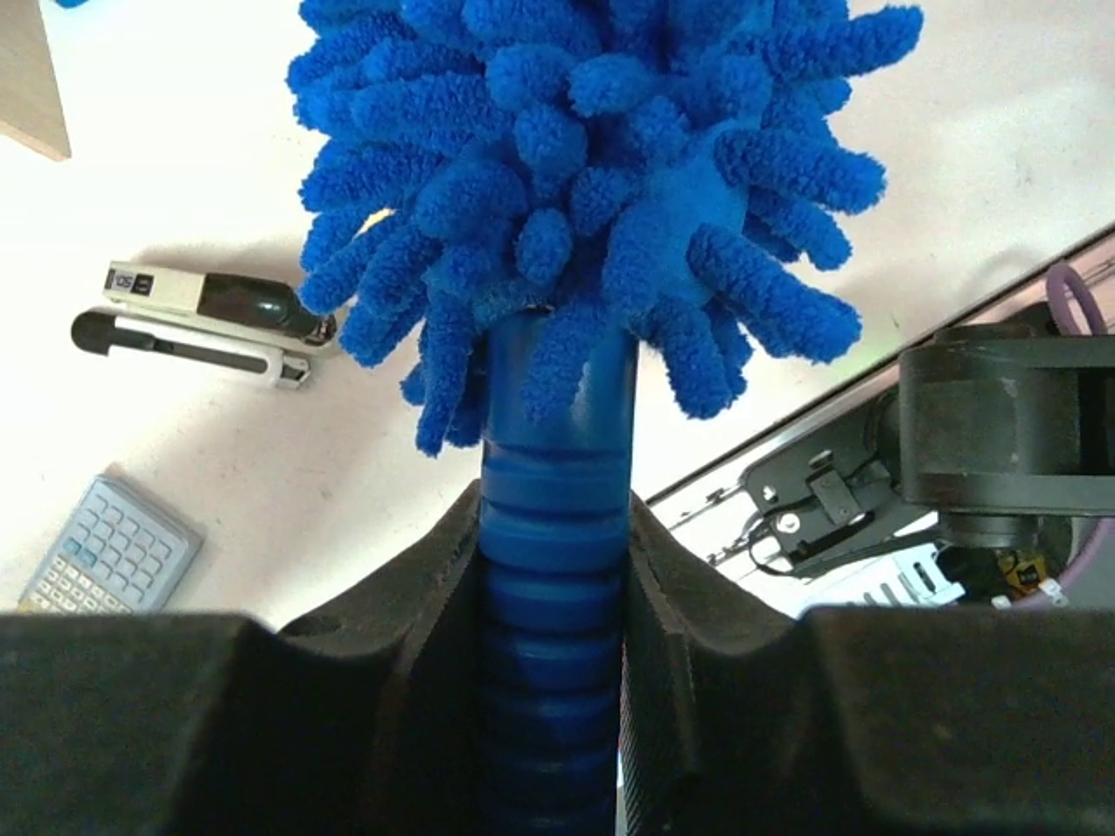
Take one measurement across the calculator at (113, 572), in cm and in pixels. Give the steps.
True size ≈ 8.0 cm
Edges: (58, 538), (163, 604)
Size in the image = √((163 - 58)² + (604 - 538)²) = 124 px
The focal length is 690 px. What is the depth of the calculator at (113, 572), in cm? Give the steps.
Depth = focal length × true size / size in the image = 690 × 8.0 / 124 = 44.5 cm
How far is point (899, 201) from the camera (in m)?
0.398
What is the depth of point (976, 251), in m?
0.392
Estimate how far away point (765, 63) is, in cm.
9.3
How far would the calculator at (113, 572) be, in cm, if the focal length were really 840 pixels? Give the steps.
Depth = focal length × true size / size in the image = 840 × 8.0 / 124 = 54.2 cm
